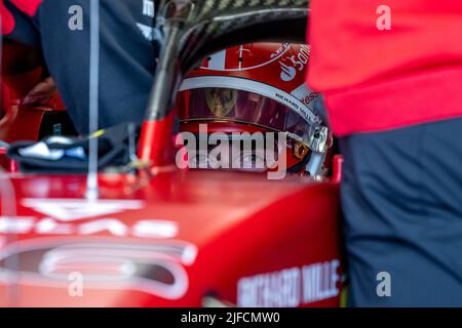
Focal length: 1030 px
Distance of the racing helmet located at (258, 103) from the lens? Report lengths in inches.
Estimated at 66.9 inches.
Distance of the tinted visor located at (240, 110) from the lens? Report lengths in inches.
Estimated at 66.6 inches.
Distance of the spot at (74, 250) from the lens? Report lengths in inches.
Estimated at 38.2 inches.
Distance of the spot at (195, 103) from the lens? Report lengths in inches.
Estimated at 66.8 inches.
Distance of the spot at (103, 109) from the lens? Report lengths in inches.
Estimated at 51.5 inches.
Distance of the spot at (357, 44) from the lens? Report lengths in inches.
Estimated at 42.1 inches.
